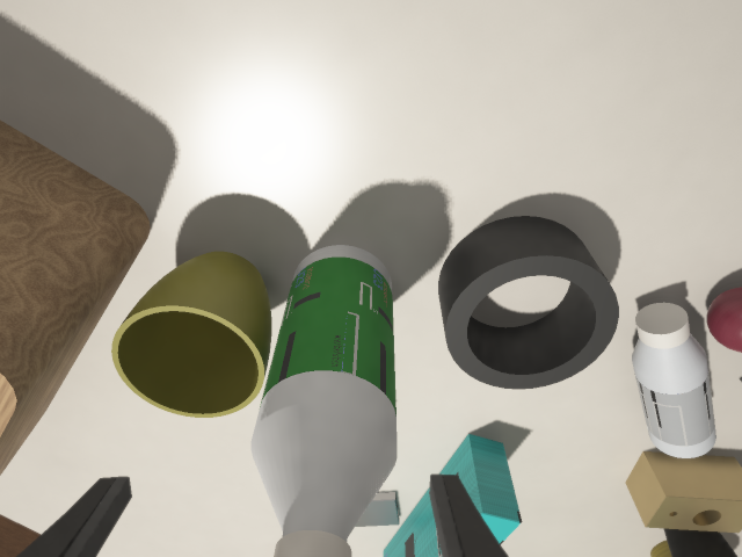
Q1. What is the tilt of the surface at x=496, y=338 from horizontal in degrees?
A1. 90

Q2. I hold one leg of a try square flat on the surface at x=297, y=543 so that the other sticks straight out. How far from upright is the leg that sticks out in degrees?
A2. 90

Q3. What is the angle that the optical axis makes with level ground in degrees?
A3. 56

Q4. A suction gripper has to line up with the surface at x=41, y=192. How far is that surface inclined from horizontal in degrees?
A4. 90

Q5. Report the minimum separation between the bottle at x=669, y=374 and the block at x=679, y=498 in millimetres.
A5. 44

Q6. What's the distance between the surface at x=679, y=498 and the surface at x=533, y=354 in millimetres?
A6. 194

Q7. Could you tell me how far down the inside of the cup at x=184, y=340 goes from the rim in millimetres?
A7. 77

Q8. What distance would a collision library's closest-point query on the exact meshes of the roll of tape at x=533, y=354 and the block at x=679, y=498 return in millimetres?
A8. 169

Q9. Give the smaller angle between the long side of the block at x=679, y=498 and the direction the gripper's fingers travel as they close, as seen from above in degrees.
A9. 3

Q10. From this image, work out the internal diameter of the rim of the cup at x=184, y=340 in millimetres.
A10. 77

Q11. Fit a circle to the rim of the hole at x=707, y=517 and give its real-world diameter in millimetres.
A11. 22

